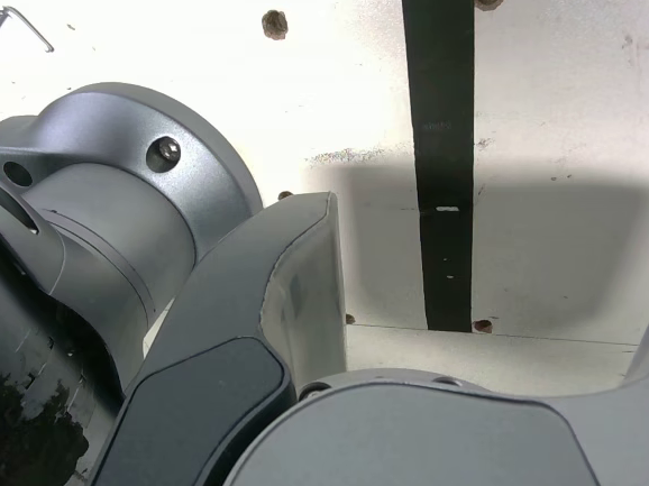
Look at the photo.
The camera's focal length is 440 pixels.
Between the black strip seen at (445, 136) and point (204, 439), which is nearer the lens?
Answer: point (204, 439)
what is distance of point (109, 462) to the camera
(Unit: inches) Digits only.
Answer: 2.4
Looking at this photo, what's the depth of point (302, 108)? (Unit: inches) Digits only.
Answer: 6.0
